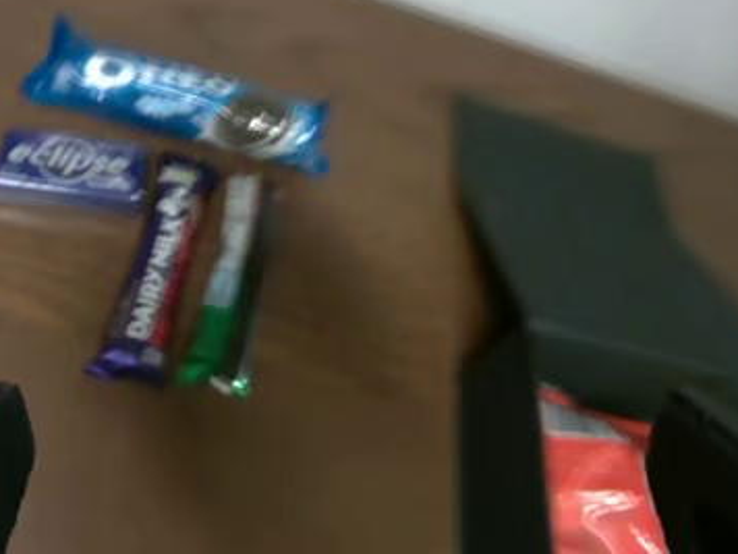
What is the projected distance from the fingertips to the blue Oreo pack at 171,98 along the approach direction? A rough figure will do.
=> 0.31 meters.
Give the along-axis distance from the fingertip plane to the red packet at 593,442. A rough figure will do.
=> 0.18 meters.
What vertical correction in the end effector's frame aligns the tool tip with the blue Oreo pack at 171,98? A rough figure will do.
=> Down 0.06 meters.
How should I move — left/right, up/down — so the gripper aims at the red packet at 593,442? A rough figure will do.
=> Right 0.13 meters, down 0.20 meters.
